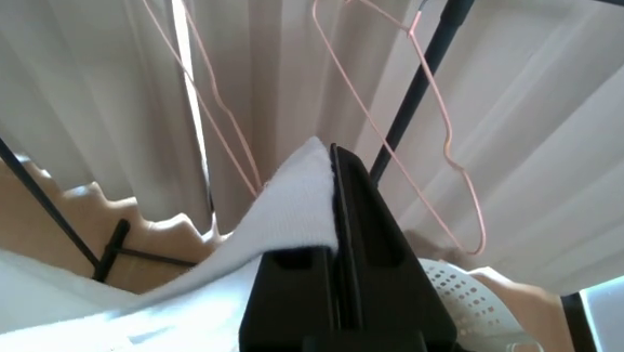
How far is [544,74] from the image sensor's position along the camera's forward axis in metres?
0.665

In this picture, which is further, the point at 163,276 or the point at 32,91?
the point at 163,276

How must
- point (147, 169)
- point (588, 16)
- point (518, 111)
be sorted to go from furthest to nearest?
point (147, 169) > point (518, 111) > point (588, 16)

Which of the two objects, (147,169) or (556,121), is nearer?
(556,121)

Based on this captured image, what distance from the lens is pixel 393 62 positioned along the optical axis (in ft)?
2.261

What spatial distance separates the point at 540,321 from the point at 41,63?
164.4 centimetres

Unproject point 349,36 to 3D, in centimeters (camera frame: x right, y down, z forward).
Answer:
(6.9, -25.7, 64.3)

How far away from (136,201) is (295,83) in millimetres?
873

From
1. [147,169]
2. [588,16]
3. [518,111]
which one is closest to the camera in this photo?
[588,16]

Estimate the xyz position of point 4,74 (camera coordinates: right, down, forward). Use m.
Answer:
(-0.694, -0.230, 0.750)

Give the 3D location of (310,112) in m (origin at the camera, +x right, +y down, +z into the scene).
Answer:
(-0.003, -0.151, 0.823)

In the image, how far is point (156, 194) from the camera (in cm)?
116.9

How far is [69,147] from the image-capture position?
39.80 inches

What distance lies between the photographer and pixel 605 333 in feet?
3.448

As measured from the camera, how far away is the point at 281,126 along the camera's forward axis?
2.864 ft

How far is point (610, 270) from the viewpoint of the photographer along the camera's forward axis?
1.071 metres

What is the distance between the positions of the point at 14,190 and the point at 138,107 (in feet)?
2.710

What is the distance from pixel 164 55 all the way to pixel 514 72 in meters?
0.689

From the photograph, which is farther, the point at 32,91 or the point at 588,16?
the point at 32,91

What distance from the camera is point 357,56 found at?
0.684 metres

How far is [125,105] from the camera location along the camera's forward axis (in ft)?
2.729

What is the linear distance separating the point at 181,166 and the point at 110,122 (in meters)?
0.226

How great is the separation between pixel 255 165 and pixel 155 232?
50.8 cm
